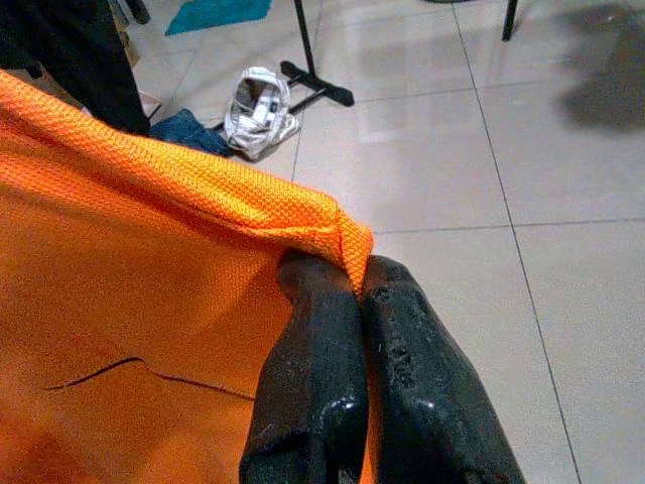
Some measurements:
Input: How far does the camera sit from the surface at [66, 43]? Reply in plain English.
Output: Depth: 34.3 inches.
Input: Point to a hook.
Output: This photo doesn't show any hook.
